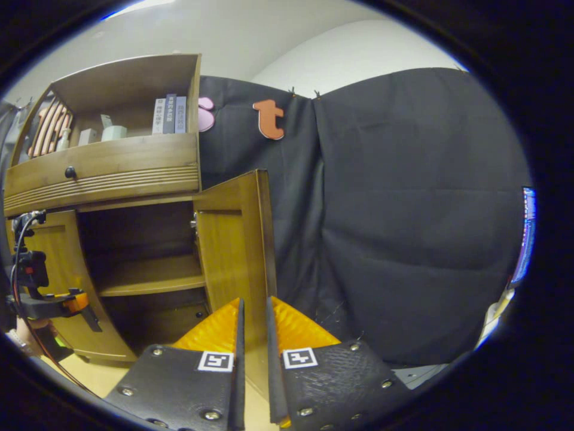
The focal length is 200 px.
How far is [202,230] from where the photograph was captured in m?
0.32

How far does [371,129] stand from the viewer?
786mm

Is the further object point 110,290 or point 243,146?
point 243,146

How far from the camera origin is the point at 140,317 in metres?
0.53

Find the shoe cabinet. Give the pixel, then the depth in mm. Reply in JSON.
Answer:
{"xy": [105, 179], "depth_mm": 242}

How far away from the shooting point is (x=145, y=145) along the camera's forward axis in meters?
0.29

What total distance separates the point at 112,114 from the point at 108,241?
1.970 feet

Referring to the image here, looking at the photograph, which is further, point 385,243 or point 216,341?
point 385,243

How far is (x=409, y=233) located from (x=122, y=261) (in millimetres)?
1138

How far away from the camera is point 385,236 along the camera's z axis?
77.5cm

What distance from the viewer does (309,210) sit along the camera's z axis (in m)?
1.03

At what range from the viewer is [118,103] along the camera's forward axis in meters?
0.41

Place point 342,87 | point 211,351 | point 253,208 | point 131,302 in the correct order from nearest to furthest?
1. point 211,351
2. point 253,208
3. point 131,302
4. point 342,87

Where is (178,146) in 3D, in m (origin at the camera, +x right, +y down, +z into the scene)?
(-0.220, -0.169, 0.331)

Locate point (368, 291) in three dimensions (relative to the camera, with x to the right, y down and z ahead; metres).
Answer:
(0.417, 0.410, 0.825)

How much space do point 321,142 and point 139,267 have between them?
111.0 centimetres

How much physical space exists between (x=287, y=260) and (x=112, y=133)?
3.194ft

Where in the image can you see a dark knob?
[70,172]

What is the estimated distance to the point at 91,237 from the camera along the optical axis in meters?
0.43
